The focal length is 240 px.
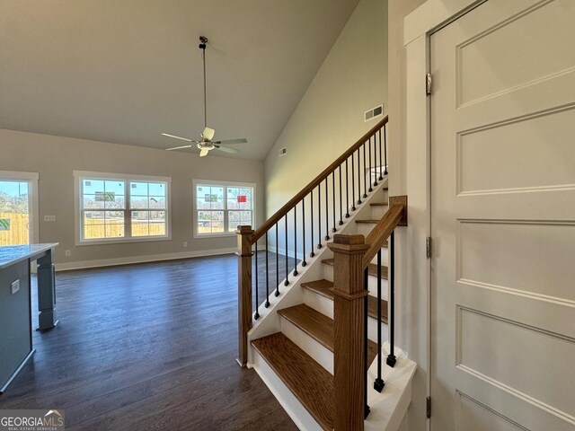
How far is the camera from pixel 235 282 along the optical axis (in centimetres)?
420

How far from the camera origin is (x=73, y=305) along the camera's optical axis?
3180 millimetres

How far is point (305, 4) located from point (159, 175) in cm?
488

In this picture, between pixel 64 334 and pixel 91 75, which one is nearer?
pixel 64 334

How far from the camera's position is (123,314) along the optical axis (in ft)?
9.48

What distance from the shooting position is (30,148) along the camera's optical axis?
16.0 ft

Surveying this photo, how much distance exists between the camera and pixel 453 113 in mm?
1124

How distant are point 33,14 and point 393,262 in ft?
17.5

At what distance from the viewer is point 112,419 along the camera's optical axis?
1.44 metres

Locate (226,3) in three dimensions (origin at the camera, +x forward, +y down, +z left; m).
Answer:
(3.60, -3.18, 0.91)

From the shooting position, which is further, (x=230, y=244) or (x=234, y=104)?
(x=230, y=244)

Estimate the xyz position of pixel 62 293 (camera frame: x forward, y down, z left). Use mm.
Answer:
(3666, 1183, 3426)

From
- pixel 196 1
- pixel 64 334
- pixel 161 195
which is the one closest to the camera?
pixel 64 334

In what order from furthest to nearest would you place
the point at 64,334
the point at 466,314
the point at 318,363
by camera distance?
the point at 64,334 > the point at 318,363 > the point at 466,314

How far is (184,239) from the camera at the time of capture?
21.4 feet

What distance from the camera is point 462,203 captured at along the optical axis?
110 cm

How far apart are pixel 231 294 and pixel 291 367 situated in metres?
2.13

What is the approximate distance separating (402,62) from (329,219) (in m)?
3.74

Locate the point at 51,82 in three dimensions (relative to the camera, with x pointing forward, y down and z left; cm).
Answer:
(408, -226, 399)

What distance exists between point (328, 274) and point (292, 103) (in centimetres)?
487

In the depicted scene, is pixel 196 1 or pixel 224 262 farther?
pixel 224 262

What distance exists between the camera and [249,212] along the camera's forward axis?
7.57 m

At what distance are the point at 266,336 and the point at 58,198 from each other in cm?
584
